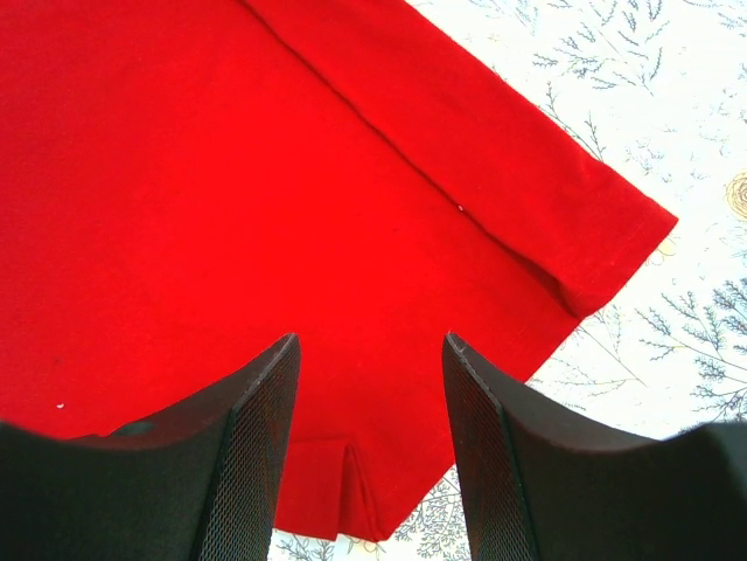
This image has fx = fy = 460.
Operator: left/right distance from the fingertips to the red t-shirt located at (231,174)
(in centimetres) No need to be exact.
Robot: left: 9 cm
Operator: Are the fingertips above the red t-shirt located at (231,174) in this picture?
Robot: no
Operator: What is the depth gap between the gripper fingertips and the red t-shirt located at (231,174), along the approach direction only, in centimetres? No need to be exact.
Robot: roughly 16 cm
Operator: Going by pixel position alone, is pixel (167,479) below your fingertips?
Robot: yes
